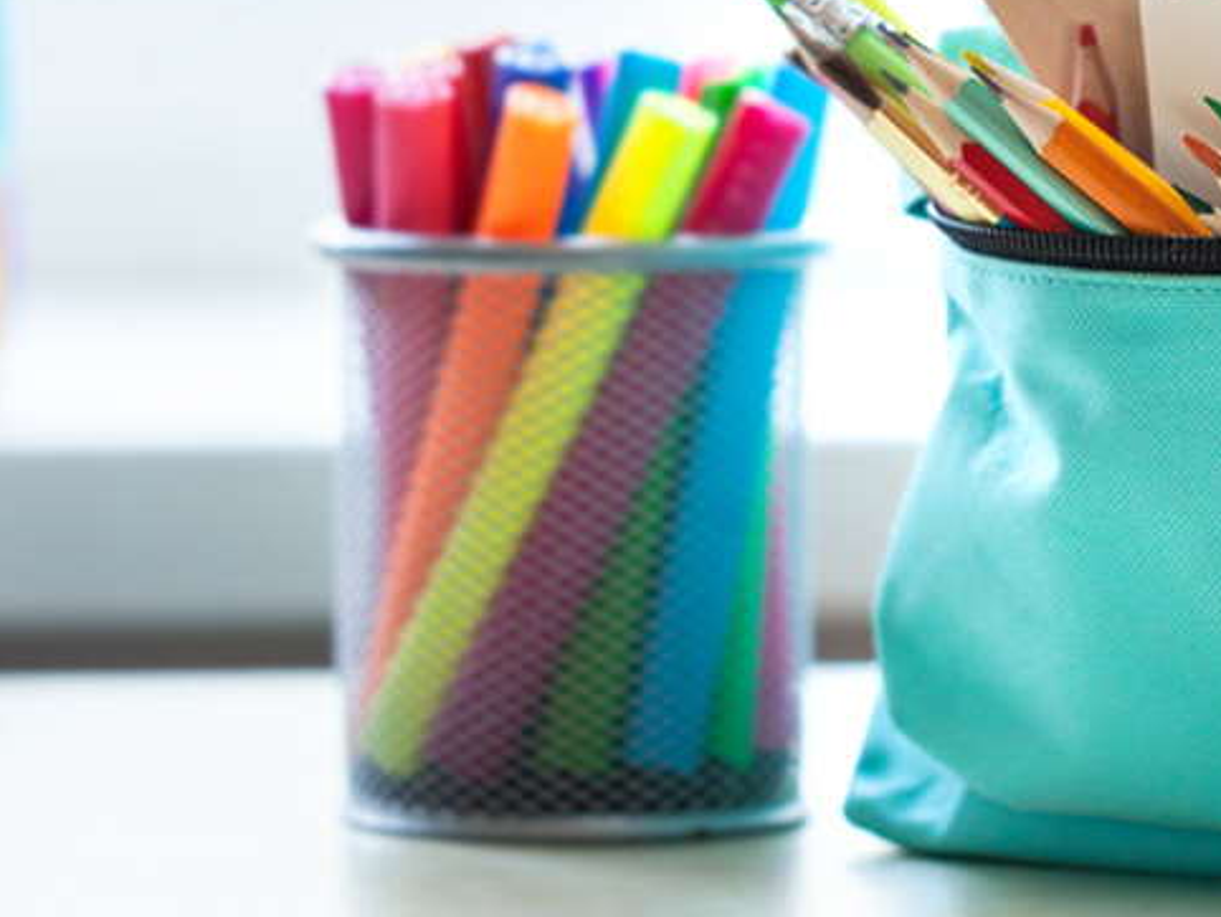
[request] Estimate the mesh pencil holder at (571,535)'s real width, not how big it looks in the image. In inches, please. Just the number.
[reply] 3.4
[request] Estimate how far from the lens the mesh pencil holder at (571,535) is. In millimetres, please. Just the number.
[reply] 840
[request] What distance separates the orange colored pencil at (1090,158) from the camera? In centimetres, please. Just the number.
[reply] 75.8
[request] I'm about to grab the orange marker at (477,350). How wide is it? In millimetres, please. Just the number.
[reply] 14
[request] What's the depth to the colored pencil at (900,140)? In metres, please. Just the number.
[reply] 0.772
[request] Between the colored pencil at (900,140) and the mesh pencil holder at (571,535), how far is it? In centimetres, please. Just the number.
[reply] 11.7
